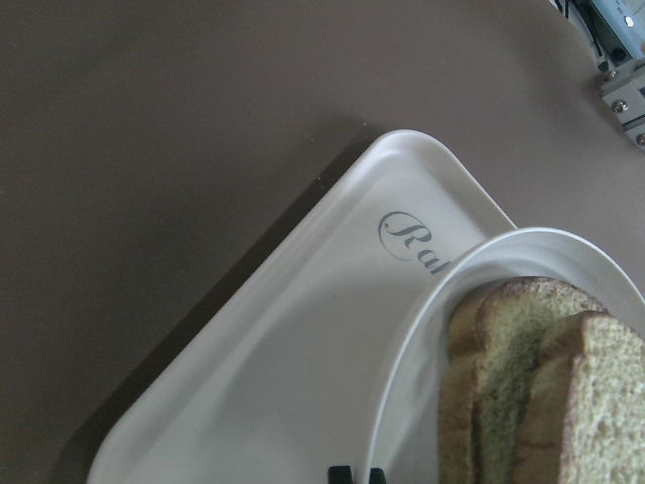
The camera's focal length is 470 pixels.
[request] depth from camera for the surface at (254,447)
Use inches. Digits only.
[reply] 6.8
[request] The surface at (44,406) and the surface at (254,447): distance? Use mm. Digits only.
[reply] 71
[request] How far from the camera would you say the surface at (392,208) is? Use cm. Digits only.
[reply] 23.1
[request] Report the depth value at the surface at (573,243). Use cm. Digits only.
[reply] 21.6
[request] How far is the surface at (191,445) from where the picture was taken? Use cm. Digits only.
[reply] 16.3
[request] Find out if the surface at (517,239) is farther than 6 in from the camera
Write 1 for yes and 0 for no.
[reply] 1
